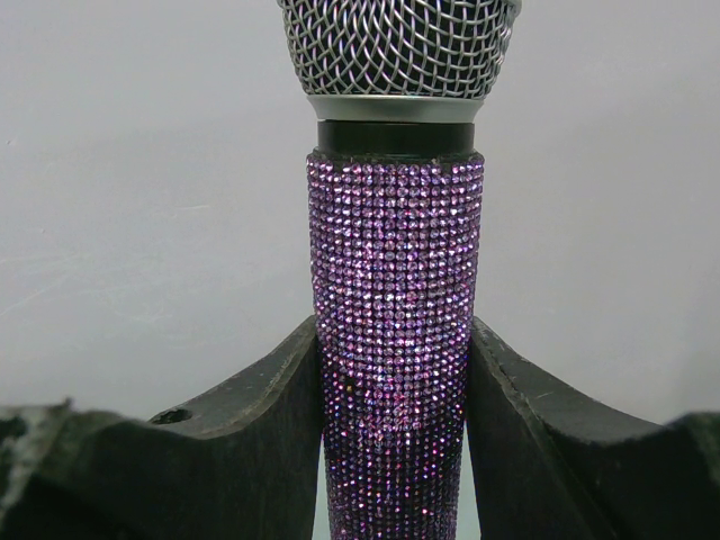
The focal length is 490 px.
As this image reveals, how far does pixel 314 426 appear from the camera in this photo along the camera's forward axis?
0.383 ft

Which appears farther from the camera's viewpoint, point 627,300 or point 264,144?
point 264,144

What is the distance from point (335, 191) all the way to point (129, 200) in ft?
1.894

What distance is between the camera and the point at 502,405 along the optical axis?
0.087 metres

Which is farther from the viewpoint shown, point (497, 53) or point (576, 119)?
point (576, 119)

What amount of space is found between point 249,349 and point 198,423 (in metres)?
0.734

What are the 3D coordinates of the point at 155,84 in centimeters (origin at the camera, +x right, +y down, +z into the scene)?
(-24.0, -21.8, 58.8)

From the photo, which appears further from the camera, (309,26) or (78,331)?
(78,331)

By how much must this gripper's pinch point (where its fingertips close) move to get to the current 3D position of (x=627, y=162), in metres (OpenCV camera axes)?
(0.303, -0.144, 0.395)

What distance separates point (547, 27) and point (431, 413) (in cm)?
59.1

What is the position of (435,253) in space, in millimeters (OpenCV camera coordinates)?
(16, -3, 101)

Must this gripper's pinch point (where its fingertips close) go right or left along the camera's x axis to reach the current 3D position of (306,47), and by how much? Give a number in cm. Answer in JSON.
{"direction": "left", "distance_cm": 2.1}

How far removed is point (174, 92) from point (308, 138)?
0.205 m

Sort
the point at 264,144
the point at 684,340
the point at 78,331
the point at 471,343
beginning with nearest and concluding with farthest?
the point at 471,343, the point at 684,340, the point at 78,331, the point at 264,144

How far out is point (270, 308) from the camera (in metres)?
0.788

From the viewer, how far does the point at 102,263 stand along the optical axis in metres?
0.607

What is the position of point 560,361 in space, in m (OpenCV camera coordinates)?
(0.304, 0.139, 0.710)

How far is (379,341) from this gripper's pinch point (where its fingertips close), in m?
0.045

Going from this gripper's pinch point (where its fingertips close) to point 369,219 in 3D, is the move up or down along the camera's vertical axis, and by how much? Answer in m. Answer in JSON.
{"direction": "up", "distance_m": 0.028}

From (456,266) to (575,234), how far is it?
58.5cm

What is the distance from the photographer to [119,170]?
589mm

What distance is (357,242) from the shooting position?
101 mm

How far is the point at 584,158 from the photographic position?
580mm

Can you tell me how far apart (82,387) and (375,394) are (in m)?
0.639

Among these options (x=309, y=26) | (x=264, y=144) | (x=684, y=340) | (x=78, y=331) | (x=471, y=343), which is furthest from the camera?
(x=264, y=144)

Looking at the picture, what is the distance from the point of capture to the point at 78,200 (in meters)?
0.571

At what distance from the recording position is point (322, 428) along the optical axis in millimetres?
124
